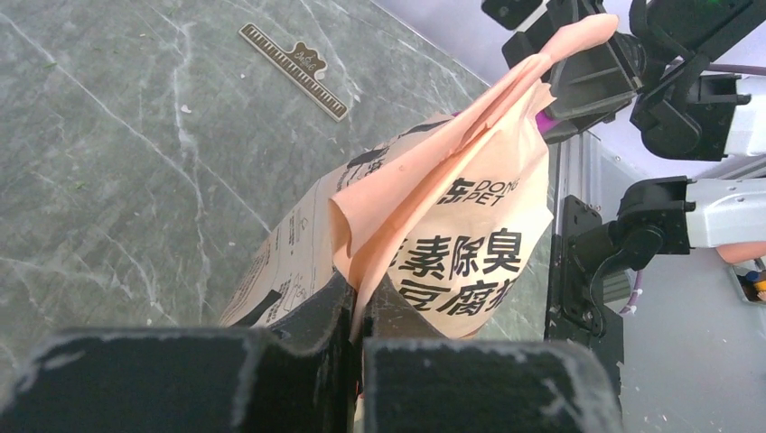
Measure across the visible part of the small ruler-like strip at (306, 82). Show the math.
True span ≈ 15.2 cm
Edge pixels: (243, 26), (344, 116)
Span in pixels = √((344 − 243)² + (116 − 26)²) = 135 px
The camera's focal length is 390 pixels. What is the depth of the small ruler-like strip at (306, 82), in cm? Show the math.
Depth = focal length × true span / span in pixels = 390 × 15.2 / 135 = 43.9 cm
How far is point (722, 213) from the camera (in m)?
0.38
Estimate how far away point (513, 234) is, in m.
0.17
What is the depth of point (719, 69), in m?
0.36
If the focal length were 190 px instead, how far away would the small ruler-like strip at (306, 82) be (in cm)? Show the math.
Depth = focal length × true span / span in pixels = 190 × 15.2 / 135 = 21.4 cm
